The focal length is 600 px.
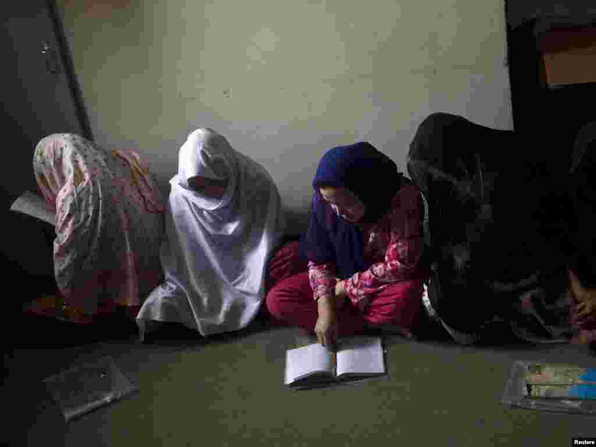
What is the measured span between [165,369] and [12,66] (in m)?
1.55

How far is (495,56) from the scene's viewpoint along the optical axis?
217 cm

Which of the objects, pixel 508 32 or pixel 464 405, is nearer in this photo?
pixel 464 405

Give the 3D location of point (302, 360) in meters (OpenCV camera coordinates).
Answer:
(0.02, 0.42, 1.83)

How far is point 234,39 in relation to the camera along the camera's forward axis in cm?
240

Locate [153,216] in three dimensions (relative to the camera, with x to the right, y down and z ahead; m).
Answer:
(-0.56, -0.03, 2.31)

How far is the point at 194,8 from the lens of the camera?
2.39 meters

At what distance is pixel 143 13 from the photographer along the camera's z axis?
244cm

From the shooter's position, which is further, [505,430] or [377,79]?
[377,79]

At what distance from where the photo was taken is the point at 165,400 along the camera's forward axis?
1.85 m

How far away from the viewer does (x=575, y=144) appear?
1.64 metres

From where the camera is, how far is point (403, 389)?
168cm

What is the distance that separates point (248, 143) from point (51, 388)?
47.8 inches

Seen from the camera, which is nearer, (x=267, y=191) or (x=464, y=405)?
(x=464, y=405)

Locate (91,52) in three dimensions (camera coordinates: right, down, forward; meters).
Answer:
(-0.88, -0.73, 2.56)

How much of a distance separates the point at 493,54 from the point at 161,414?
1.67 meters

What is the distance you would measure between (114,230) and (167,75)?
0.72 m

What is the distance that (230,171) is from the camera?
214 centimetres

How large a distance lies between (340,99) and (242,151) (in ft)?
1.59

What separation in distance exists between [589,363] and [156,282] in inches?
59.2

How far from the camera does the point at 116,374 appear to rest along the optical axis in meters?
2.01

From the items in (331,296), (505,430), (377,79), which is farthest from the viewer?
(377,79)

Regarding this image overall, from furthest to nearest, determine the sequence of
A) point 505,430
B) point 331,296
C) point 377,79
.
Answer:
1. point 377,79
2. point 331,296
3. point 505,430
